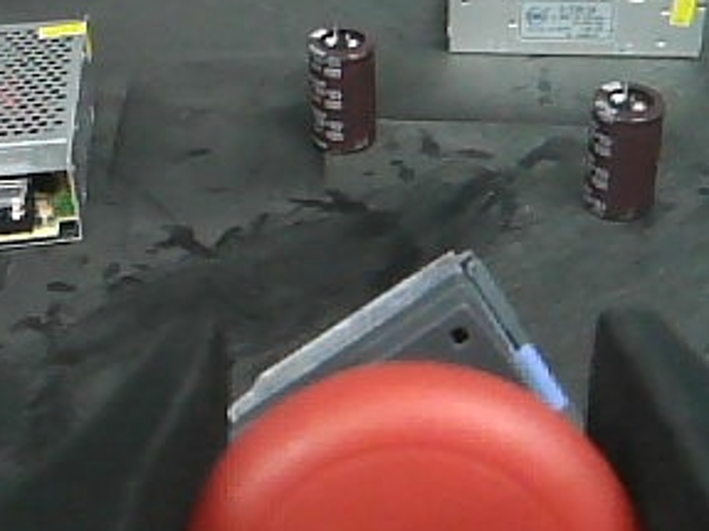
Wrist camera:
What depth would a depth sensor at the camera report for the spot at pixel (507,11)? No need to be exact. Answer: 60 cm.
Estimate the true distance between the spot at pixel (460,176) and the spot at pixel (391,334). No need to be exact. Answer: 38 cm.
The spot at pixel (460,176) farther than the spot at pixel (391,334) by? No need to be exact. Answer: 38 cm.
